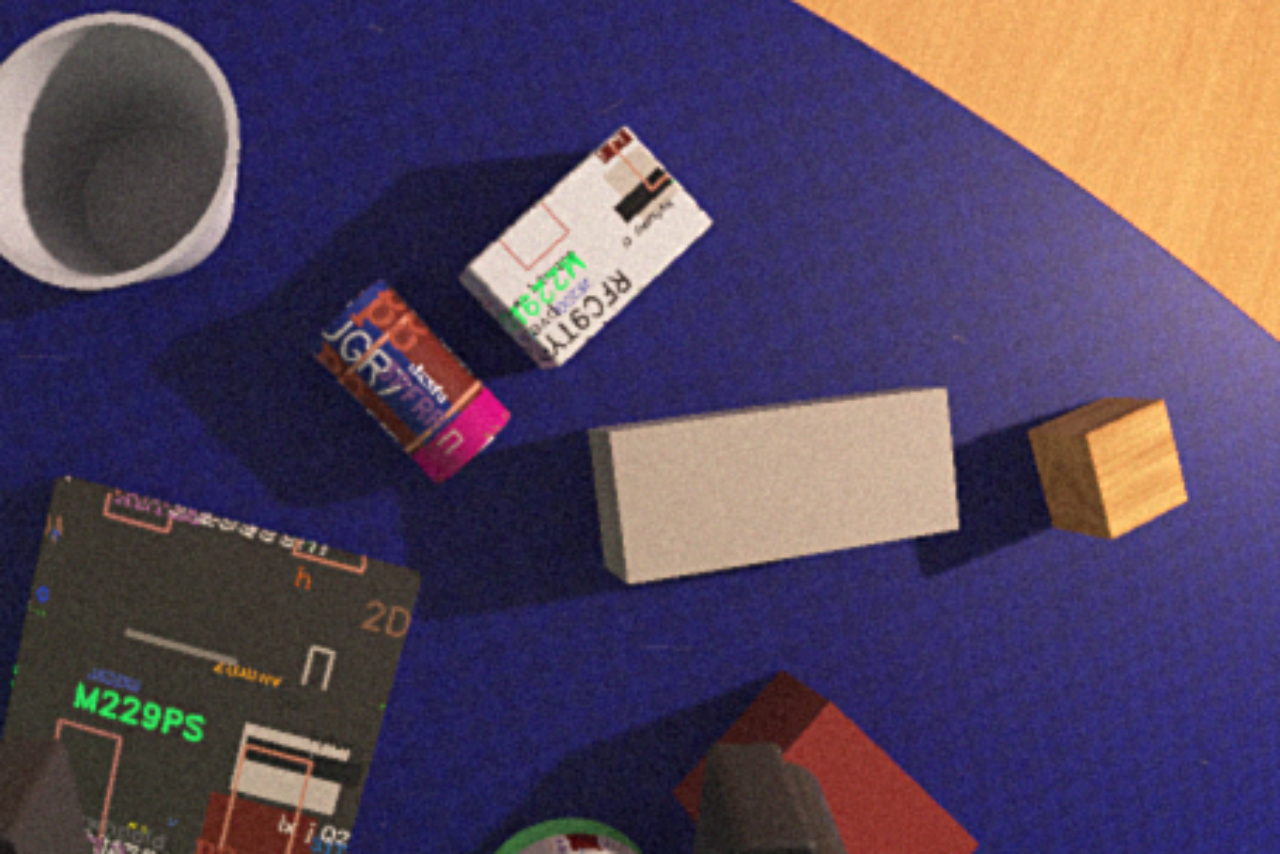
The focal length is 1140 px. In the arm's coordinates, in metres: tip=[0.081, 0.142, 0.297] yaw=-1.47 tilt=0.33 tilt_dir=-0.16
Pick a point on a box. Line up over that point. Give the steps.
Box: at (585, 249)
Where the gripper would land: (375, 536)
Error right in the image ≈ 0.065 m
Error up in the image ≈ 0.093 m
Image right, in the arm's axes = (cos(yaw), sin(yaw)) = (cos(-1.47), sin(-1.47)) = (0.101, -0.995)
Image up, in the arm's axes = (-sin(yaw), cos(yaw)) = (0.995, 0.101)
Move = error right × image right + error up × image up = 0.065 × (0.101, -0.995) + 0.093 × (0.995, 0.101) = (0.099, -0.055) m
Target = tip + move = (0.081, 0.142) + (0.099, -0.055) = (0.180, 0.087) m
Length of the move = √(0.099² + (-0.055)²) = 0.113 m
Already lined up (within 0.02 m)? 0.113 ≥ 0.02, so no
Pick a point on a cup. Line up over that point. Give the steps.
Cup: at (105, 153)
Where the gripper would land: (375, 536)
Error right in the image ≈ -0.093 m
Error up in the image ≈ 0.132 m
Image right, in the arm's axes = (cos(yaw), sin(yaw)) = (cos(-1.47), sin(-1.47)) = (0.101, -0.995)
Image up, in the arm's axes = (-sin(yaw), cos(yaw)) = (0.995, 0.101)
Move = error right × image right + error up × image up = -0.093 × (0.101, -0.995) + 0.132 × (0.995, 0.101) = (0.122, 0.106) m
Target = tip + move = (0.081, 0.142) + (0.122, 0.106) = (0.203, 0.248) m
Length of the move = √(0.122² + 0.106²) = 0.162 m
Already lined up (within 0.02 m)? 0.162 ≥ 0.02, so no
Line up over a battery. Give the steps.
Battery: at (410, 381)
Where the gripper would land: (375, 536)
Error right in the image ≈ 0.010 m
Error up in the image ≈ 0.052 m
Image right, in the arm's axes = (cos(yaw), sin(yaw)) = (cos(-1.47), sin(-1.47)) = (0.101, -0.995)
Image up, in the arm's axes = (-sin(yaw), cos(yaw)) = (0.995, 0.101)
Move = error right × image right + error up × image up = 0.010 × (0.101, -0.995) + 0.052 × (0.995, 0.101) = (0.053, -0.005) m
Target = tip + move = (0.081, 0.142) + (0.053, -0.005) = (0.134, 0.137) m
Length of the move = √(0.053² + (-0.005)²) = 0.053 m
Already lined up (within 0.02 m)? 0.053 ≥ 0.02, so no
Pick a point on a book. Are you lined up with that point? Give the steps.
Book: at (207, 742)
Where the gripper would land: (375, 536)
Error right in the image ≈ -0.059 m
Error up in the image ≈ -0.068 m
Image right, in the arm's axes = (cos(yaw), sin(yaw)) = (cos(-1.47), sin(-1.47)) = (0.101, -0.995)
Image up, in the arm's axes = (-sin(yaw), cos(yaw)) = (0.995, 0.101)
Move = error right × image right + error up × image up = -0.059 × (0.101, -0.995) + (-0.068) × (0.995, 0.101) = (-0.074, 0.052) m
Target = tip + move = (0.081, 0.142) + (-0.074, 0.052) = (0.007, 0.194) m
Length of the move = √((-0.074)² + 0.052²) = 0.090 m
Lined up (within 0.02 m)? 0.090 ≥ 0.02, so no
